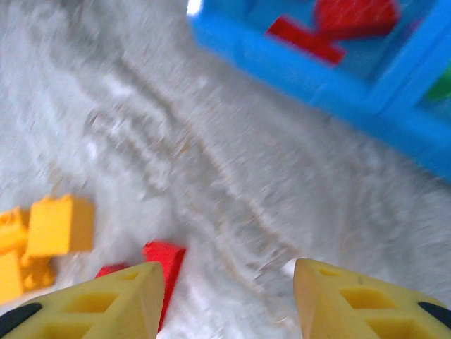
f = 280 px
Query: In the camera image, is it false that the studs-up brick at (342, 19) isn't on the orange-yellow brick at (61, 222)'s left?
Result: No.
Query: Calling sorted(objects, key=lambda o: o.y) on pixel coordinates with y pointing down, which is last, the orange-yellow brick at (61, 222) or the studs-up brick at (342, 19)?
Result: The orange-yellow brick.
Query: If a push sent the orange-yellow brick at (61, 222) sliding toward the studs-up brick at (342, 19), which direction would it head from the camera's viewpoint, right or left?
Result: Right.
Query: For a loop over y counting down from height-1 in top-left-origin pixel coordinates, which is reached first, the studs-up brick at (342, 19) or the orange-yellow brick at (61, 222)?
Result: The orange-yellow brick.
